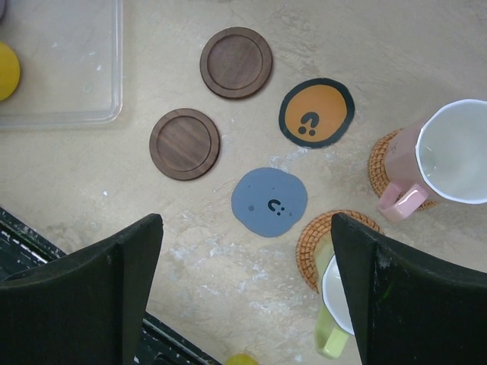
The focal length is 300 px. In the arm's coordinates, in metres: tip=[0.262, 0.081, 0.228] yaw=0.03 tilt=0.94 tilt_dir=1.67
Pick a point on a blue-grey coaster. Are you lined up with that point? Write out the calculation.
Blue-grey coaster: pixel (269, 201)
Going straight down, the gripper lands at: (266, 207)
Offset right in the image ≈ 0.004 m
Offset up in the image ≈ 0.007 m
Image right, in the arm's axes = (cos(yaw), sin(yaw)) = (cos(0.03), sin(0.03)) = (1.000, 0.030)
Image up, in the arm's axes = (-sin(yaw), cos(yaw)) = (-0.030, 1.000)
Move = offset right × image right + offset up × image up = 0.004 × (1.000, 0.030) + 0.007 × (-0.030, 1.000) = (0.004, 0.007) m
New position = tip + move = (0.262, 0.081) + (0.004, 0.007) = (0.266, 0.088) m
Length of the move = √(0.004² + 0.007²) = 0.008 m
Lined up (within 0.02 m)? 0.008 < 0.02, so yes
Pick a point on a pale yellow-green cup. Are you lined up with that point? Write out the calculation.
Pale yellow-green cup: pixel (338, 304)
Going straight down, the gripper lands at: (266, 207)
Offset right in the image ≈ 0.064 m
Offset up in the image ≈ -0.077 m
Image right, in the arm's axes = (cos(yaw), sin(yaw)) = (cos(0.03), sin(0.03)) = (1.000, 0.030)
Image up, in the arm's axes = (-sin(yaw), cos(yaw)) = (-0.030, 1.000)
Move = offset right × image right + offset up × image up = 0.064 × (1.000, 0.030) + (-0.077) × (-0.030, 1.000) = (0.066, -0.075) m
New position = tip + move = (0.262, 0.081) + (0.066, -0.075) = (0.328, 0.006) m
Length of the move = √(0.066² + (-0.075)²) = 0.100 m
Lined up (within 0.02 m)? 0.100 ≥ 0.02, so no
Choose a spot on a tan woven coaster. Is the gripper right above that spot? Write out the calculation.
Tan woven coaster: pixel (311, 239)
Going straight down, the gripper lands at: (266, 207)
Offset right in the image ≈ 0.054 m
Offset up in the image ≈ -0.039 m
Image right, in the arm's axes = (cos(yaw), sin(yaw)) = (cos(0.03), sin(0.03)) = (1.000, 0.030)
Image up, in the arm's axes = (-sin(yaw), cos(yaw)) = (-0.030, 1.000)
Move = offset right × image right + offset up × image up = 0.054 × (1.000, 0.030) + (-0.039) × (-0.030, 1.000) = (0.055, -0.037) m
New position = tip + move = (0.262, 0.081) + (0.055, -0.037) = (0.317, 0.044) m
Length of the move = √(0.055² + (-0.037)²) = 0.066 m
Lined up (within 0.02 m)? 0.066 ≥ 0.02, so no
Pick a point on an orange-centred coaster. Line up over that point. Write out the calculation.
Orange-centred coaster: pixel (316, 112)
Going straight down, the gripper lands at: (266, 207)
Offset right in the image ≈ 0.062 m
Offset up in the image ≈ 0.114 m
Image right, in the arm's axes = (cos(yaw), sin(yaw)) = (cos(0.03), sin(0.03)) = (1.000, 0.030)
Image up, in the arm's axes = (-sin(yaw), cos(yaw)) = (-0.030, 1.000)
Move = offset right × image right + offset up × image up = 0.062 × (1.000, 0.030) + 0.114 × (-0.030, 1.000) = (0.059, 0.116) m
New position = tip + move = (0.262, 0.081) + (0.059, 0.116) = (0.321, 0.197) m
Length of the move = √(0.059² + 0.116²) = 0.130 m
Lined up before moving (within 0.02 m)? 0.130 ≥ 0.02, so no
